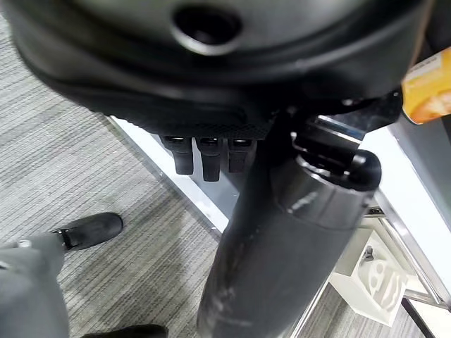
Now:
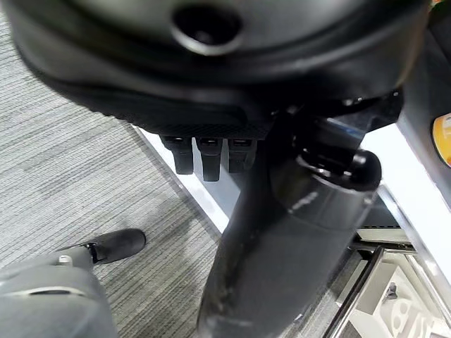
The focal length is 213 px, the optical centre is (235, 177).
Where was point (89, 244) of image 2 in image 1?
[61, 231]
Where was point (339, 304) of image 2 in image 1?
hidden
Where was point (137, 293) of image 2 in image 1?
[120, 276]
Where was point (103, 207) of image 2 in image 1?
[73, 192]
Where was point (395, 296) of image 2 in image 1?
[372, 258]
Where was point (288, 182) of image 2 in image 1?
on the gripper
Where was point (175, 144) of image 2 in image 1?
on the gripper
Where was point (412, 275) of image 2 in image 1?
[387, 237]
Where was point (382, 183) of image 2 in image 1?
hidden
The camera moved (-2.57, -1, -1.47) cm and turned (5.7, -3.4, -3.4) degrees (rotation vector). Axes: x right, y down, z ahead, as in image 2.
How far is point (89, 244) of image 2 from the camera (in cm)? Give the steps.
Match in image 1: (61, 231)
Lens distortion: small
Without the rotation = (61, 231) rotated by (-5.7, 3.4, 3.4) degrees = (73, 241)
Parallax in x = 73 - 89 = -16 px
Pixels from centre = 73 - 235 = -162 px
Depth = (focal length × move right - pixels from centre × move ahead) / parallax = (213 × (-2.57) - (-162) × (-1.47)) / (-16) = (-547.41 - 238.14) / (-16) = -785.55 / (-16) = 49.1 cm
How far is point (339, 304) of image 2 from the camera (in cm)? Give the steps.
Match in image 1: hidden, so can't triangulate
Estimated depth ≈ 66.8 cm
